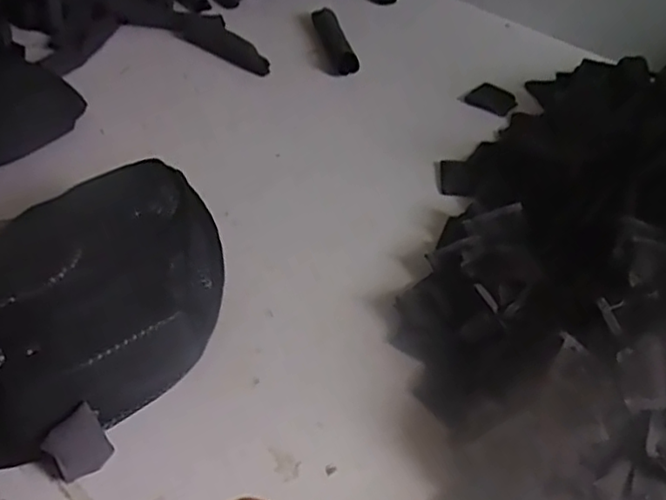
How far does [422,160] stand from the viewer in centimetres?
68.2

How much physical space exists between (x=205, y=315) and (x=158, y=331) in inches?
1.78

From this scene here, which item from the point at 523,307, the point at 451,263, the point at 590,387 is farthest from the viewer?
the point at 451,263

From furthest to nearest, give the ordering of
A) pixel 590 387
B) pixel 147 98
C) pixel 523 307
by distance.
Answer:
1. pixel 147 98
2. pixel 523 307
3. pixel 590 387

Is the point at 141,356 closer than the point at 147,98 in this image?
Yes

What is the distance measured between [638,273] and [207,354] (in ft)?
1.043

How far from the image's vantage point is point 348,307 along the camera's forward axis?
21.62 inches

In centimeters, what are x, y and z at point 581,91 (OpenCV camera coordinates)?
(26.3, -16.8, 70.6)

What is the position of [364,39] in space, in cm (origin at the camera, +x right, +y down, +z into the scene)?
(4.4, -29.5, 93.9)

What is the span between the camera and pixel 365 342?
1.719 feet

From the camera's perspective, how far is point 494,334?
0.487 m

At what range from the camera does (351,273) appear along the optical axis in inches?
22.48

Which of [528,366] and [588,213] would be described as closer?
[528,366]

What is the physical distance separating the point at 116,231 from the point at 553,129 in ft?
1.477

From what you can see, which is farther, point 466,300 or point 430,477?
point 466,300

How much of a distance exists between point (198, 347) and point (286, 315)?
3.23 inches

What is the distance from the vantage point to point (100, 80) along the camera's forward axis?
0.816 metres

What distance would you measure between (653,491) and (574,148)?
32.6 cm

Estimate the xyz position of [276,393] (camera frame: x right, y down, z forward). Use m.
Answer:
(-0.041, 0.105, 0.493)

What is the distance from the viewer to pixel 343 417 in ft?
1.570

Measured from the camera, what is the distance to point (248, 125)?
80.5 cm

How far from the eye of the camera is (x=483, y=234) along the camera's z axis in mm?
565

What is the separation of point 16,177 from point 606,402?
0.588m
